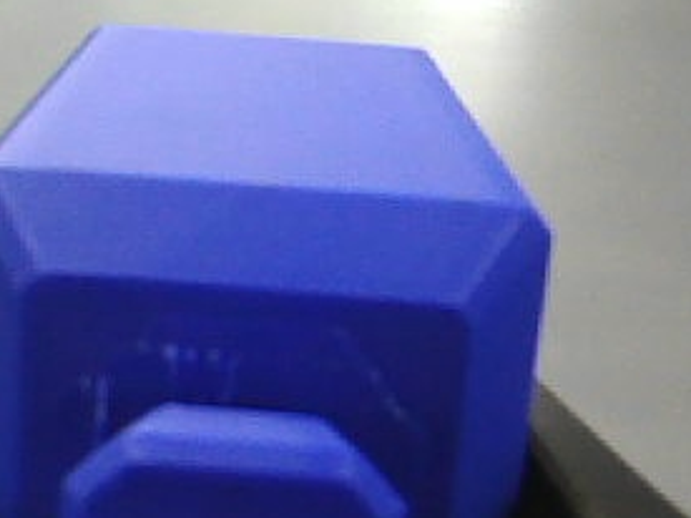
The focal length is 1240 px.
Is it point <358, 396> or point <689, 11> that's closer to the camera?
That's point <358, 396>.
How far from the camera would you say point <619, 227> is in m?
I'd estimate 1.97 metres.
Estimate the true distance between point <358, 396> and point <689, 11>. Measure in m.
That's roughly 2.66 metres.
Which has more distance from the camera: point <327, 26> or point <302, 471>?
Point <327, 26> is deeper.
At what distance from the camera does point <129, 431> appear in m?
The depth is 0.09 metres.
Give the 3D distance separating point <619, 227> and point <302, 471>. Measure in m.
Approximately 1.93 metres.
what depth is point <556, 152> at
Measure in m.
That's 2.15 metres.
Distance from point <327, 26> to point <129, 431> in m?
Looks like 2.55 metres.
